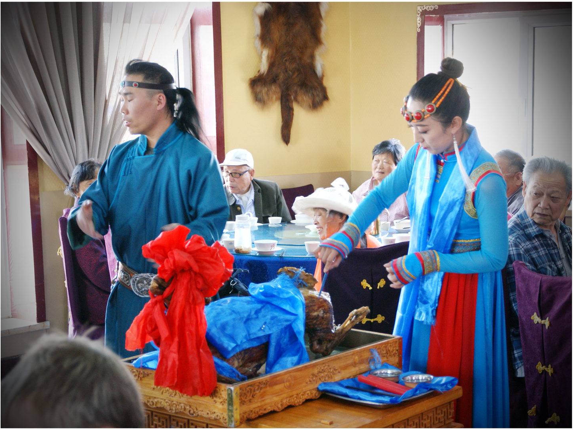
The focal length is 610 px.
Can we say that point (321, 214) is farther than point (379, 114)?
No

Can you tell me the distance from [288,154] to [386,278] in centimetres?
322

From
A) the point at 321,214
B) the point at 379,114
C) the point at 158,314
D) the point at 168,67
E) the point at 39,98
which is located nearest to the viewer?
the point at 158,314

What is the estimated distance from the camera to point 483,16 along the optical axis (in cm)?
522

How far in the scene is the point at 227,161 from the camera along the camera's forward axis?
14.0 feet

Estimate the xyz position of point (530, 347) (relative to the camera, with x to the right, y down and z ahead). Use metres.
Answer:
(0.82, 0.44, 2.03)

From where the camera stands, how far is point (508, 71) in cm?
511

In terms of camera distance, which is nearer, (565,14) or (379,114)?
(565,14)

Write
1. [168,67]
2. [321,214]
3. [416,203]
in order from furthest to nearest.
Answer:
[168,67], [321,214], [416,203]

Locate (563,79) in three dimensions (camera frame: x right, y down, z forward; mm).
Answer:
(2244, -1097, 4915)

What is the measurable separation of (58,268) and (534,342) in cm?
307

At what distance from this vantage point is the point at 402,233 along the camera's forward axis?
353 centimetres

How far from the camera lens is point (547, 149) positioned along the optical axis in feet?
16.4

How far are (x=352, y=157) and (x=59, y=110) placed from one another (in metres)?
3.21

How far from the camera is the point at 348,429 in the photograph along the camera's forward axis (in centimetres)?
136

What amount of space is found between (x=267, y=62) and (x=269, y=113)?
46 cm

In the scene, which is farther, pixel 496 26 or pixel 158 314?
pixel 496 26

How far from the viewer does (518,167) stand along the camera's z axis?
3.33m

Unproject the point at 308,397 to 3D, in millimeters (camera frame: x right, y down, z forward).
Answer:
(58, 469, 1562)

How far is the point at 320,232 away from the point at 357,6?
3.78 meters

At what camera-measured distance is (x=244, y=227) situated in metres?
3.20

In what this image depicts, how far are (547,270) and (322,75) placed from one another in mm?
3900

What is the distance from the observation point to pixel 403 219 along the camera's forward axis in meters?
3.97
